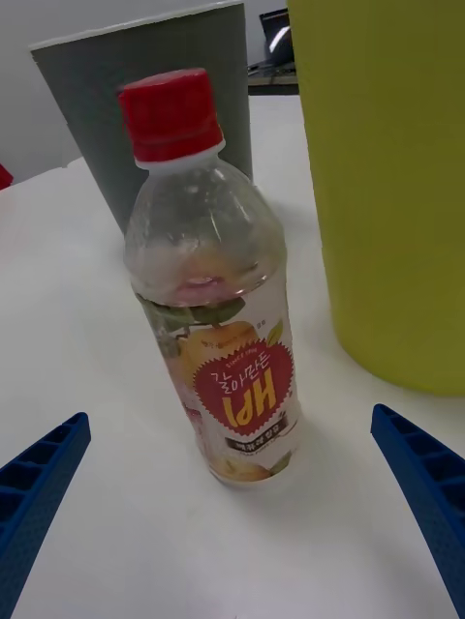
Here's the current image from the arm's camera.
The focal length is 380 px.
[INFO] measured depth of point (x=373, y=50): 14.4 cm
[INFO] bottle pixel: (x=218, y=309)
